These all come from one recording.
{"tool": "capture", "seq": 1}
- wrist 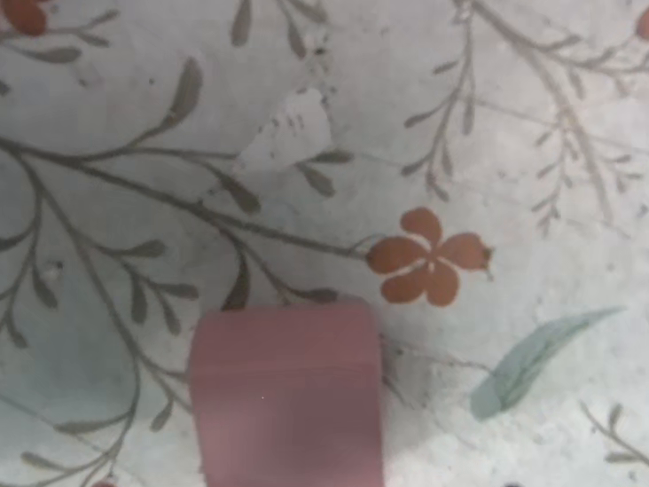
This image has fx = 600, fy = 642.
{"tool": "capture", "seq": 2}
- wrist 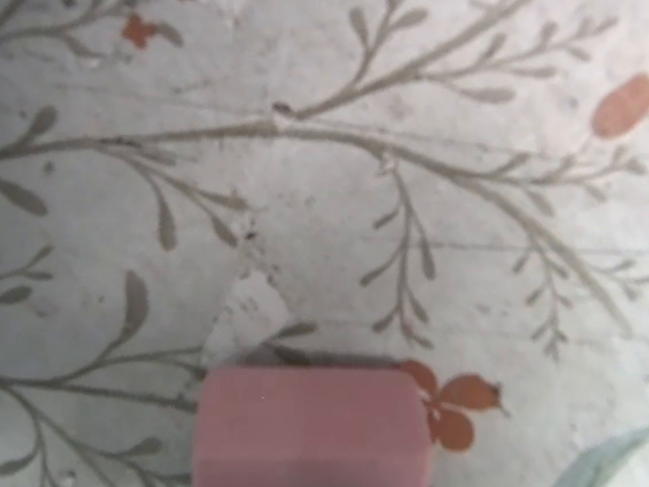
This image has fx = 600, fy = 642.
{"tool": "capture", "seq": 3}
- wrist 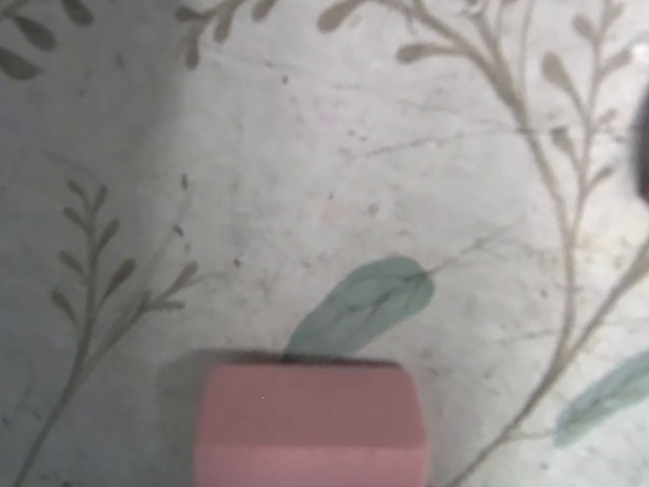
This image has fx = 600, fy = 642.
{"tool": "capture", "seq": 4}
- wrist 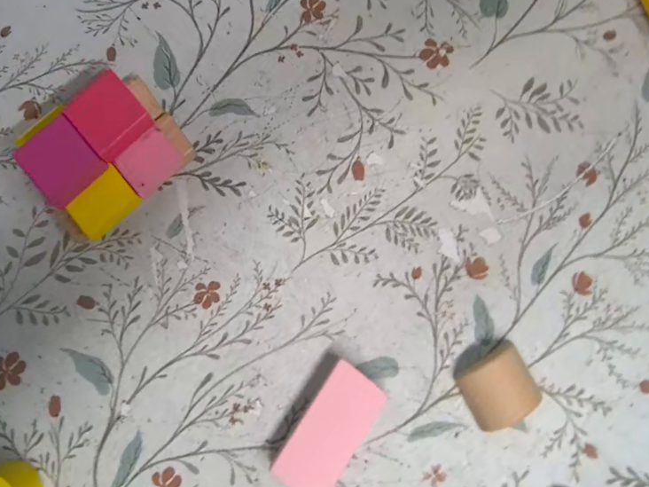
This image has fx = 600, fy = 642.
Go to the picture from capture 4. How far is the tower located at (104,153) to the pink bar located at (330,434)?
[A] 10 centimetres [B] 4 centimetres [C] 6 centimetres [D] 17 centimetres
[D] 17 centimetres

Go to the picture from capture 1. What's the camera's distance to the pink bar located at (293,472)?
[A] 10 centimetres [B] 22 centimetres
[A] 10 centimetres

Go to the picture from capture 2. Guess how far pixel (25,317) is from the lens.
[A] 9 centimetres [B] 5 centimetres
[A] 9 centimetres

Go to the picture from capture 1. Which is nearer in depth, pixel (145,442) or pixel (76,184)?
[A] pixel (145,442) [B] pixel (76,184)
[B] pixel (76,184)

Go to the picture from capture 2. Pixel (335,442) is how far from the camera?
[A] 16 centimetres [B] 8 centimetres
[B] 8 centimetres

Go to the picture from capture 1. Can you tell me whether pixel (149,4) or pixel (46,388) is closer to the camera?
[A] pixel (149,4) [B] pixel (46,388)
[A] pixel (149,4)

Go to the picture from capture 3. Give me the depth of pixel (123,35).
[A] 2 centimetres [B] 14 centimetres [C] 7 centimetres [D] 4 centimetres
[C] 7 centimetres

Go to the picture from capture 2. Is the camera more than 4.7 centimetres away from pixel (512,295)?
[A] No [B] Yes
[B] Yes

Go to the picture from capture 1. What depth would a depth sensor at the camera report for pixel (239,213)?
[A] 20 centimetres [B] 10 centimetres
[B] 10 centimetres

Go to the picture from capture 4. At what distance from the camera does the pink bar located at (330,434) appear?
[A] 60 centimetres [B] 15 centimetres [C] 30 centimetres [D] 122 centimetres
[C] 30 centimetres

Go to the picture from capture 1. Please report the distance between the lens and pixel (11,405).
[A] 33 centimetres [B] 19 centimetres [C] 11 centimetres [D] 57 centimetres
[C] 11 centimetres

